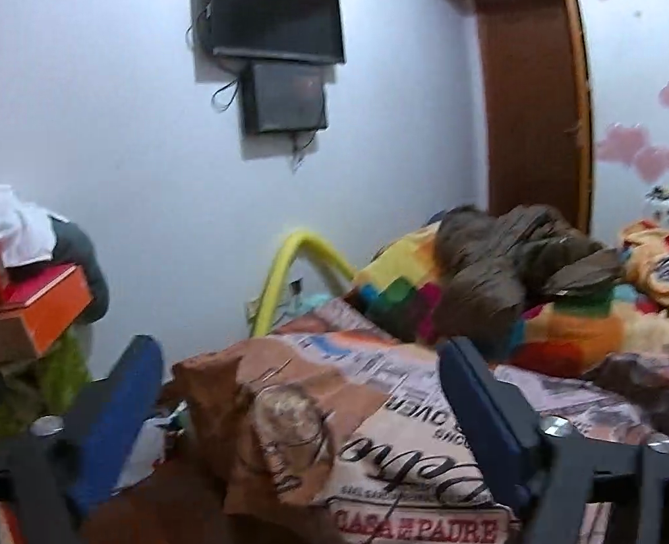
Now find how far point x=302, y=96 is from point x=597, y=378.
a: 2.782 metres
b: 1.465 metres
b
For this image, determine the depth of point x=302, y=96.
a: 1.578 metres
b: 2.691 metres
a
Depth of point x=597, y=378 from the viewer?
a: 0.322 metres
b: 0.703 metres
c: 1.536 metres
b
Is point x=167, y=354 nearer to the point the photo was taken from than point x=641, y=280?
a: Yes
b: No
b
the depth at point x=90, y=1?
a: 0.930 metres
b: 0.587 metres
a
How much distance separates the camera from point x=156, y=461?
a: 0.531 metres
b: 1.104 metres
b
Camera distance of point x=553, y=54?
a: 11.377 metres
b: 2.389 metres
c: 5.214 metres
d: 1.095 metres
b
How far does point x=90, y=1 sit from point x=553, y=54?
a: 2.942 metres
b: 1.817 metres
a
